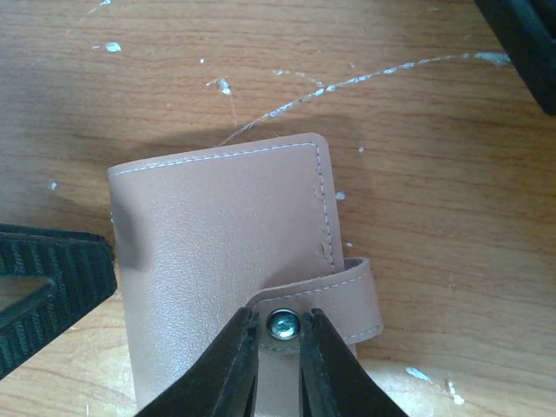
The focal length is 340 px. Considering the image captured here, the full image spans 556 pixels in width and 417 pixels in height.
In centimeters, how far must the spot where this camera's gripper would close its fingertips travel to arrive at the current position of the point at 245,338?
2.2

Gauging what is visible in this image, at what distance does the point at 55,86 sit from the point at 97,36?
0.088 feet

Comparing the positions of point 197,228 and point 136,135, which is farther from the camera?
point 136,135

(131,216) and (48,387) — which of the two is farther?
(48,387)

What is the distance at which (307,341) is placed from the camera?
0.247ft

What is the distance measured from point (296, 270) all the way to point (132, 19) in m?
0.114

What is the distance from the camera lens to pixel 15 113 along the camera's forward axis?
14.0cm

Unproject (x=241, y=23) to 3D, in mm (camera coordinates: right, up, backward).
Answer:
(-13, 66, -123)

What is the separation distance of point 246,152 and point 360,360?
0.261 feet

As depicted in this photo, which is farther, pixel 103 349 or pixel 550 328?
pixel 103 349

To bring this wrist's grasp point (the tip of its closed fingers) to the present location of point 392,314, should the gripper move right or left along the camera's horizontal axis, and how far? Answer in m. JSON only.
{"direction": "right", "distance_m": 0.037}

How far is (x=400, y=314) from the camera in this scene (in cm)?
11.3

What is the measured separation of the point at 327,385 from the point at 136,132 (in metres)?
0.113

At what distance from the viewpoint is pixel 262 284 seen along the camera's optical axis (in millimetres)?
101

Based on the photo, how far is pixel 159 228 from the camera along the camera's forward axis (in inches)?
4.10

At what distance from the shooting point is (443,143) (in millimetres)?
111

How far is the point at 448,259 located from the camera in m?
0.110

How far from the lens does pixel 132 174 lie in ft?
0.350

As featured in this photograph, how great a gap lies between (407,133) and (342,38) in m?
0.040

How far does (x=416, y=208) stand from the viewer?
0.112 m

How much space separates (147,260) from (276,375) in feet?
0.173

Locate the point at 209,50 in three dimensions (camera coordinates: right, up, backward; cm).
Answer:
(-2.5, 5.8, -12.5)

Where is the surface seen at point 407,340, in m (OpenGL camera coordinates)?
(0.043, -0.045, -0.113)

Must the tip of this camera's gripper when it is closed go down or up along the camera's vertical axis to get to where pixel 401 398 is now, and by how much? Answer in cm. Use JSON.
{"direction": "down", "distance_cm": 3.2}

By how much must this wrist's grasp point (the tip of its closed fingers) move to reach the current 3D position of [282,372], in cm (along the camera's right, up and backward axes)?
(0.0, -1.6, -0.5)
